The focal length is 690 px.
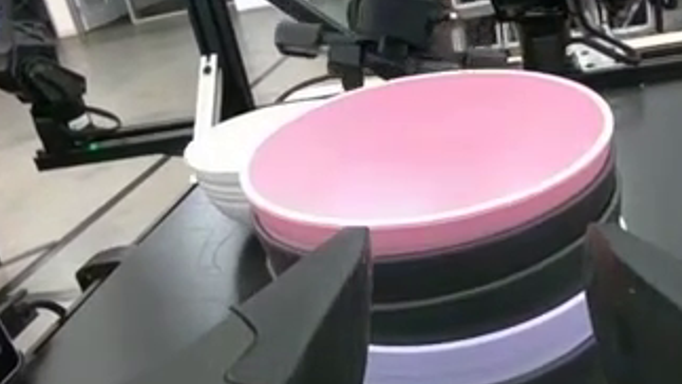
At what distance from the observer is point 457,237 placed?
220 mm

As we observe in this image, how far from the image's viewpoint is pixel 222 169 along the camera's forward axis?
0.522 meters

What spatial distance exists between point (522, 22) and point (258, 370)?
68.9cm

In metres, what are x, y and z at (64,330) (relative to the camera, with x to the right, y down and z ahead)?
(-0.196, 0.097, 0.520)

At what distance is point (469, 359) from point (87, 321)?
0.369 metres

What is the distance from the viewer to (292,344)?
2.71 inches

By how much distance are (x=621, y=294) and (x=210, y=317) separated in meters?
0.423

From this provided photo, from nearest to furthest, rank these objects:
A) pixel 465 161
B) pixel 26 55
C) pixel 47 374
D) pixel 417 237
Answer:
pixel 417 237 → pixel 465 161 → pixel 47 374 → pixel 26 55

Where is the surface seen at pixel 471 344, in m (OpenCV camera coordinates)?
(0.045, 0.051, 0.232)

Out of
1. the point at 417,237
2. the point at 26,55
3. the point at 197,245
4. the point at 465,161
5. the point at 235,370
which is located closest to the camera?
the point at 235,370

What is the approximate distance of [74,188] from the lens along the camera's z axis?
3.478m

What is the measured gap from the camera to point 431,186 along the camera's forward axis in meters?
0.341

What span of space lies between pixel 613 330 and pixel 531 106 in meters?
0.233

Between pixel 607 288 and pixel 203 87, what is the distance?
2.354 ft

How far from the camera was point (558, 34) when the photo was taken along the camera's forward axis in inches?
27.20

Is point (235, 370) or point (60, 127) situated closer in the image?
point (235, 370)

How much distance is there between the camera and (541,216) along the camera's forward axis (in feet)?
0.729

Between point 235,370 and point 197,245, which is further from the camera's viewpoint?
point 197,245

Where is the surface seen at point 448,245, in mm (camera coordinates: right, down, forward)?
(35, 17, 221)

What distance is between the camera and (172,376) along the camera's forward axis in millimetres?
64

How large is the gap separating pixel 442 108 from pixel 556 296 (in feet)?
0.431

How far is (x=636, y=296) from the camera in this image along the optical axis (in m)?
0.083

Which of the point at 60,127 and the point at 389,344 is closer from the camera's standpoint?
the point at 389,344
